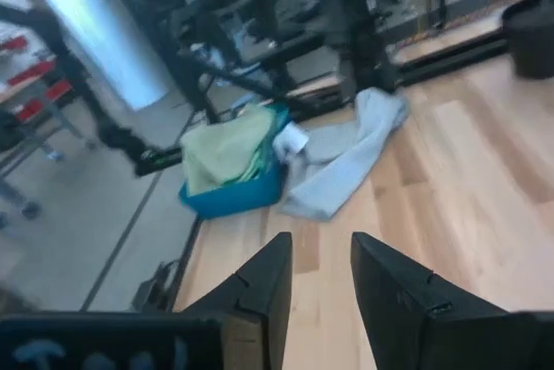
Prompt: Is the robot's tool lined up with the towel at x=330, y=168, allowing 5 cm of error? Answer yes or no.
Response: no

Prompt: At what distance from the camera does the towel at x=330, y=168 appear? Tell me briefly.
Response: The depth of the towel at x=330, y=168 is 53.8 cm.

